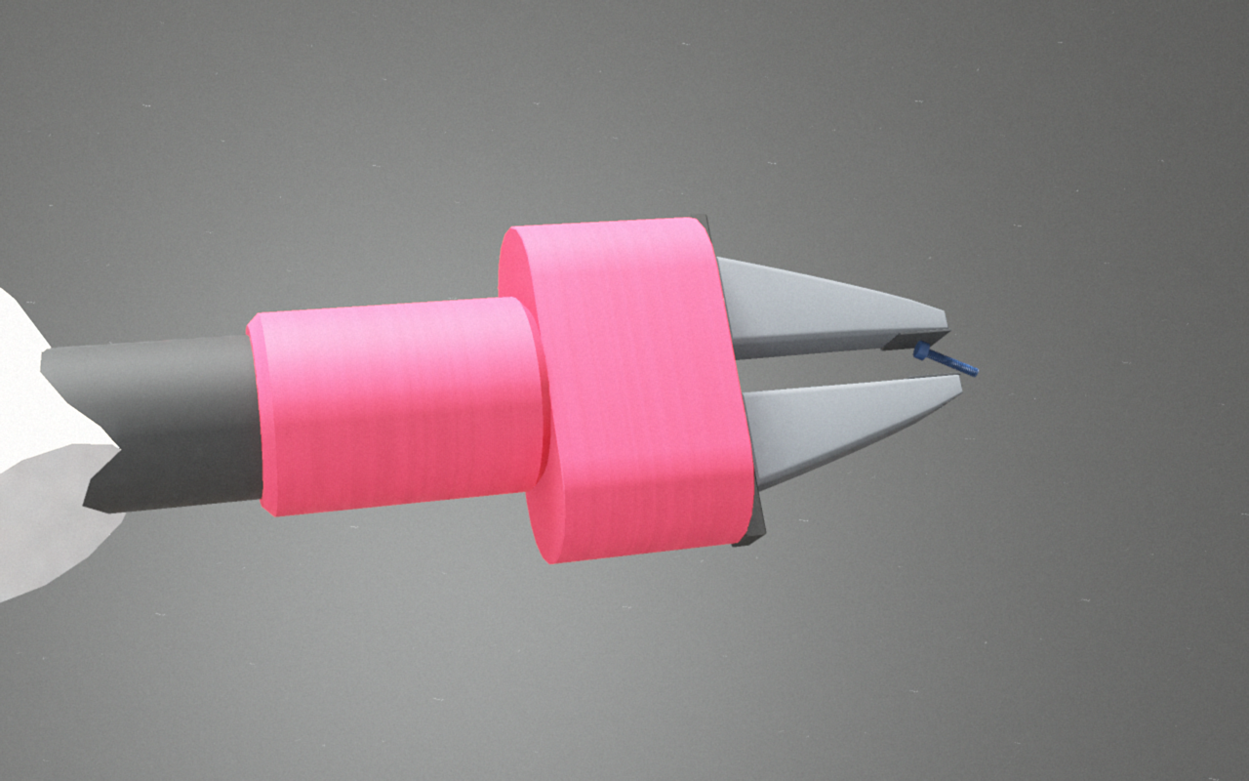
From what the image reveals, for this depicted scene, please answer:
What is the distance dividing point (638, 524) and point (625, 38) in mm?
1312

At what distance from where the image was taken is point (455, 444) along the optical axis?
16.45 inches

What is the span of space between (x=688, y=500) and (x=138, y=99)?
4.388ft

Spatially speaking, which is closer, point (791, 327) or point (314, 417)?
point (314, 417)

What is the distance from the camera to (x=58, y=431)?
15.09 inches

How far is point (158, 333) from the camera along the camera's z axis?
4.877 ft

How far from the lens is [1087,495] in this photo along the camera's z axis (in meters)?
1.423

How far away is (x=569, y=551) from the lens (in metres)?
0.430

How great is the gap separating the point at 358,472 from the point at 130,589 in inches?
40.13

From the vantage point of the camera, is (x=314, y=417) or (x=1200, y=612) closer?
(x=314, y=417)

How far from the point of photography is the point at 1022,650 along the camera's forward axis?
134.9cm

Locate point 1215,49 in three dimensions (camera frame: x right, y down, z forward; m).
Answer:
(0.622, -0.359, 1.688)

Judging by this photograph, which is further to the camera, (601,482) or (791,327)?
(791,327)

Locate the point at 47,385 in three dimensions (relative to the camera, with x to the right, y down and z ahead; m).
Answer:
(-0.142, -0.001, 0.395)

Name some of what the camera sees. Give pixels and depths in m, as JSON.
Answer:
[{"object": "bolt", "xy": [925, 351], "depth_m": 0.482}]

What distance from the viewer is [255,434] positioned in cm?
40.7

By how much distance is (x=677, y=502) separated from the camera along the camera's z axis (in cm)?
43.0

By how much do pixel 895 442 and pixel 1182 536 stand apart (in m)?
0.261
